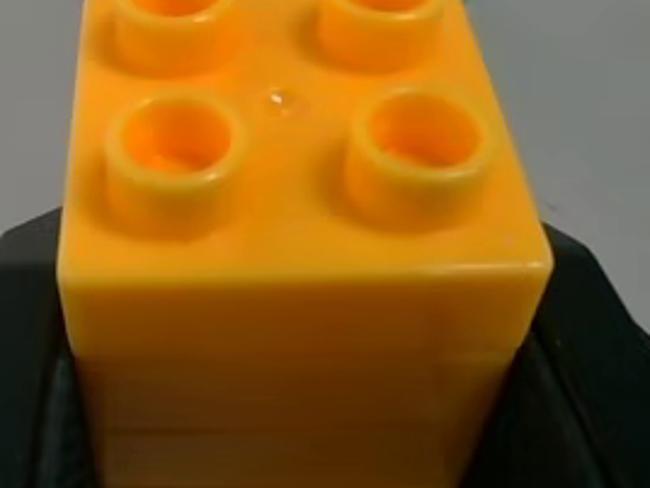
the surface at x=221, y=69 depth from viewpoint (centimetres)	7.8
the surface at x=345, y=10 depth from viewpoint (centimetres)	7.8
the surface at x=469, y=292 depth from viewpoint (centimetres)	6.7
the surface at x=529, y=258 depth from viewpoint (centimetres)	6.7
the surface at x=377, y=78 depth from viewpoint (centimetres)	7.9
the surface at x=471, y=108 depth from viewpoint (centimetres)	7.2
